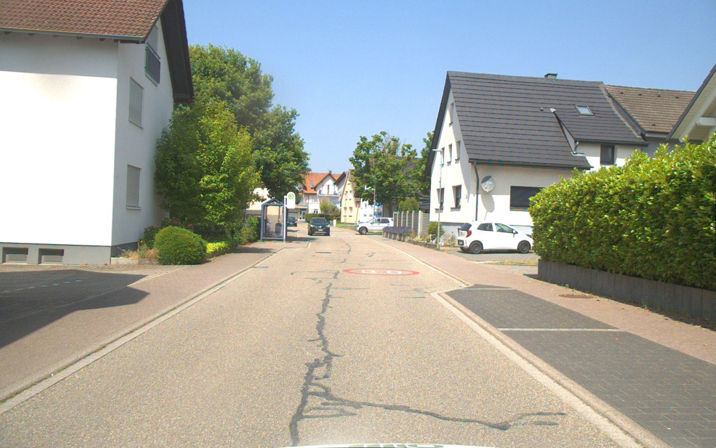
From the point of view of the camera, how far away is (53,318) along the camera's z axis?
27.8ft

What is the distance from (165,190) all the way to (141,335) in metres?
16.0

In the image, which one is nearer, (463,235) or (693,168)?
(693,168)

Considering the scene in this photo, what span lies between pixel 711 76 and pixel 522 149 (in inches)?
599

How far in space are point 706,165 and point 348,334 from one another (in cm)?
575

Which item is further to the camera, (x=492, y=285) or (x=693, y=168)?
(x=492, y=285)

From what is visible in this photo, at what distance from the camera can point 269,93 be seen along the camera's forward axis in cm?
4005

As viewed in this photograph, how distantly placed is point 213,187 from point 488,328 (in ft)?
54.6

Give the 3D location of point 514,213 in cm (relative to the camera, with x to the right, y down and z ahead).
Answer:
(789, -35, 3165)

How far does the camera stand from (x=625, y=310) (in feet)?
35.3

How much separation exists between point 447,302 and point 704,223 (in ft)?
15.1

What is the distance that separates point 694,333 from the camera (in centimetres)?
852

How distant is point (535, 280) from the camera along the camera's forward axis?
1612 centimetres

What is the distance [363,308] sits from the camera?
1063 cm

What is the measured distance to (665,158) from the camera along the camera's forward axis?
36.4 feet

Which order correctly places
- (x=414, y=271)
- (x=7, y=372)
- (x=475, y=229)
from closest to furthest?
(x=7, y=372) → (x=414, y=271) → (x=475, y=229)

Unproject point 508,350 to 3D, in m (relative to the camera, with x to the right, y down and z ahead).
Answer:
(1.81, 1.54, 7.49)

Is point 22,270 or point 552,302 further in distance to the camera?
point 22,270

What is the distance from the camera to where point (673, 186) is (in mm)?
9778

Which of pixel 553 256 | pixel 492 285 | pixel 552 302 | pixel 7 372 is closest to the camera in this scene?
pixel 7 372

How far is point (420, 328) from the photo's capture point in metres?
8.80

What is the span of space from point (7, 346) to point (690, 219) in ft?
31.7

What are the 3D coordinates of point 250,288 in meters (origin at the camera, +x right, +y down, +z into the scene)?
(-2.57, 1.47, 13.62)
